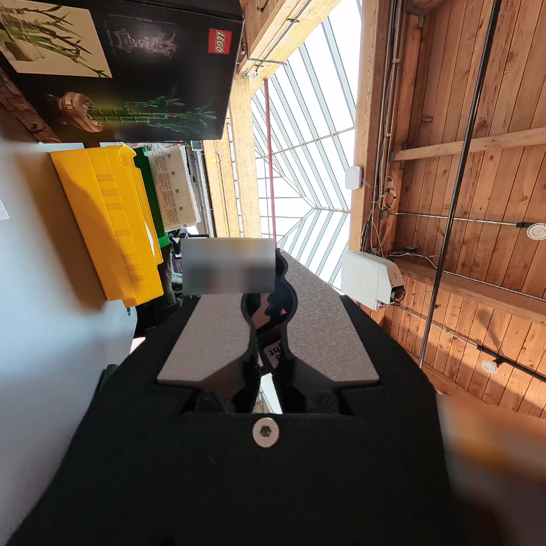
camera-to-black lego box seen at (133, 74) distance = 265 millimetres
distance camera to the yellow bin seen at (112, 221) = 405 millimetres
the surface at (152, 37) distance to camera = 236 millimetres
